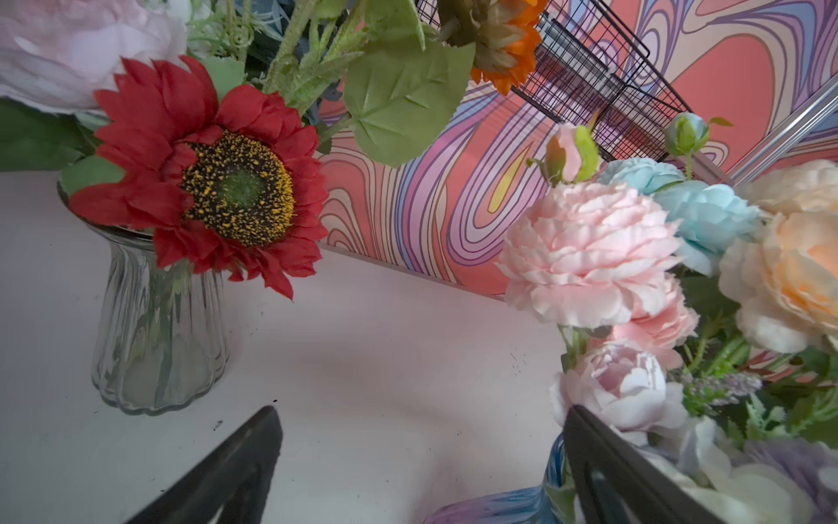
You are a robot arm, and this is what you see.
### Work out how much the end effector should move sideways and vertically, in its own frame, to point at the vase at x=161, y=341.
To center the vase at x=161, y=341 on the tool axis, the gripper moves 217 millimetres left and 82 millimetres down.

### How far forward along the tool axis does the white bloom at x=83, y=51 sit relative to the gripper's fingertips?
Approximately 56 millimetres.

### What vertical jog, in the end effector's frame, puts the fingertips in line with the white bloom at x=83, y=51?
The up/down offset of the white bloom at x=83, y=51 from the tool axis, in the gripper's frame, is 101 millimetres up.

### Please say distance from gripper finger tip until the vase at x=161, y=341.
The fingertips are 267 millimetres from the vase at x=161, y=341.

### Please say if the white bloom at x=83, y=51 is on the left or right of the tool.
Left, I think.

